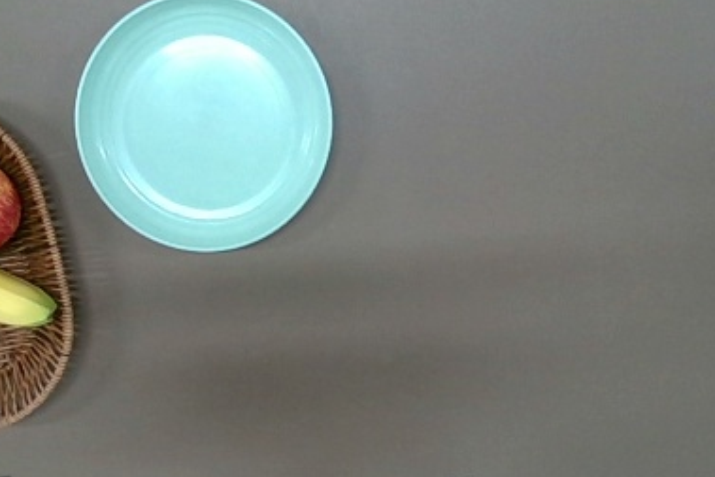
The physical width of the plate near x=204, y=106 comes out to 8 inches.
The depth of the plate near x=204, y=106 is 23 inches.
